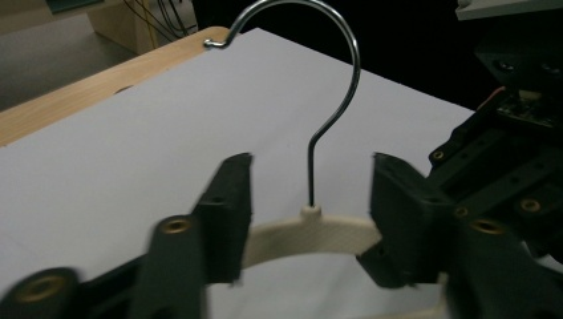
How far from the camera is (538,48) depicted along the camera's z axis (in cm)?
11.7

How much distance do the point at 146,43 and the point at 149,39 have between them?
1.49 inches

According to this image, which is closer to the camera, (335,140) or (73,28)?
(335,140)

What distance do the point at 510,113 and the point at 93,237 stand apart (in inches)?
11.45

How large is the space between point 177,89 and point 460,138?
0.329 m

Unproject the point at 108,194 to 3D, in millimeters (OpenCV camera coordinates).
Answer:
(-156, 32, 258)

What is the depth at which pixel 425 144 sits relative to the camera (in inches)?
13.13

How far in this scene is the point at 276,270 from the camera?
0.729ft

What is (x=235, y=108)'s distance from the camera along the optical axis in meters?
0.355

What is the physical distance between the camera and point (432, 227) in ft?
0.244

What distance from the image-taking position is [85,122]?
1.048ft

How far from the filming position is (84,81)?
0.407 meters

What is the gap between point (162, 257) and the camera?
0.060 metres

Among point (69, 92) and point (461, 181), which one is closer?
point (461, 181)

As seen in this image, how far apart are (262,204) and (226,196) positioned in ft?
0.609

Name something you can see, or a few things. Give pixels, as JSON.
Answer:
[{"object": "hook", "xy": [353, 79]}]

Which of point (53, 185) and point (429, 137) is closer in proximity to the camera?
point (53, 185)

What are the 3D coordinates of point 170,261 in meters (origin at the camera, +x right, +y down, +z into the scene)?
(-0.023, 0.021, 0.059)
